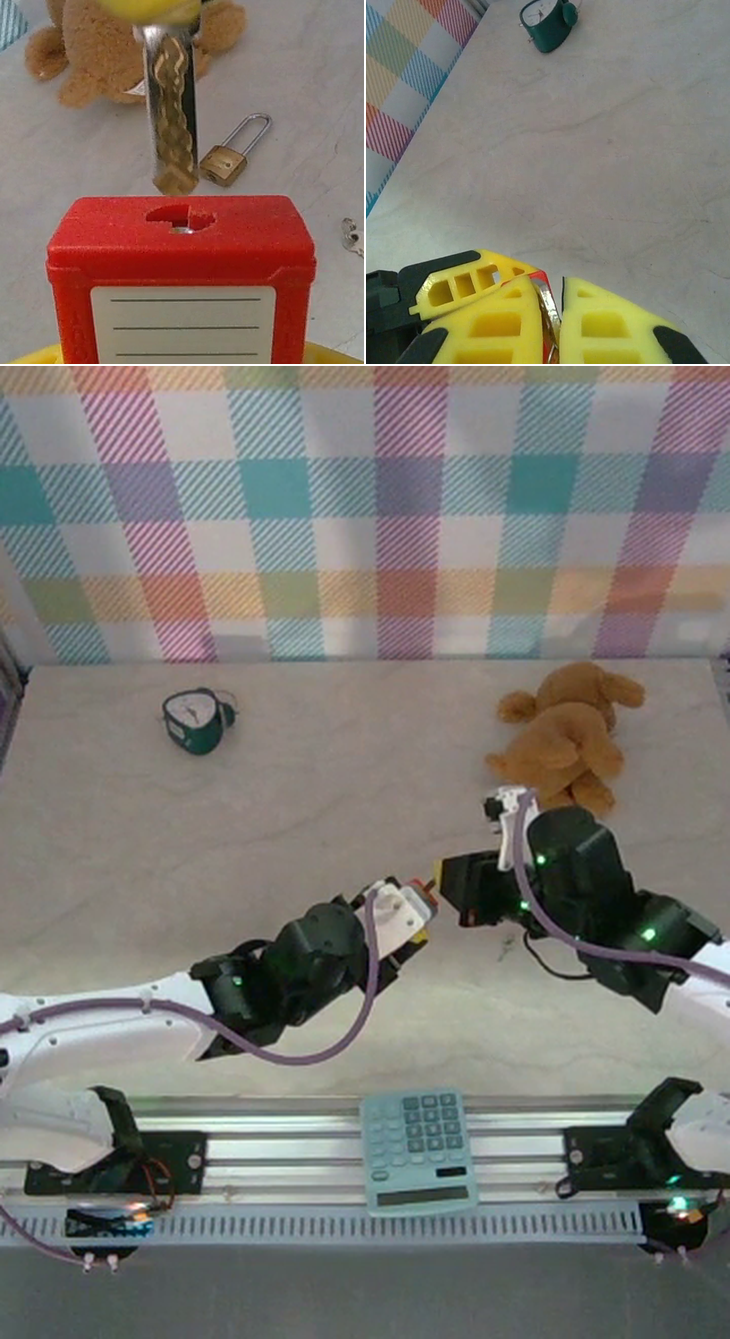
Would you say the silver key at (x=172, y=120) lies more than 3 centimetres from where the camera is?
Yes
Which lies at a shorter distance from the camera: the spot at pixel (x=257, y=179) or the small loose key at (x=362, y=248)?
The small loose key at (x=362, y=248)
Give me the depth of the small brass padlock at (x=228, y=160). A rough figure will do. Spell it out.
Thirty-three centimetres
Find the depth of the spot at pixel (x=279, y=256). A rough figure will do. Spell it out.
Six centimetres
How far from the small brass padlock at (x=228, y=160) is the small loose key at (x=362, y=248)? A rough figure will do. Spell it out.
Eleven centimetres
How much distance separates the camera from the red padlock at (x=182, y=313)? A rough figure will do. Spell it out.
Six centimetres
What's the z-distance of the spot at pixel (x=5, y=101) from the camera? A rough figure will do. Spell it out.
Fifty centimetres
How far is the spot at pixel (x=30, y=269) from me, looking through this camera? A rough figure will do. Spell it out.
Thirty-three centimetres
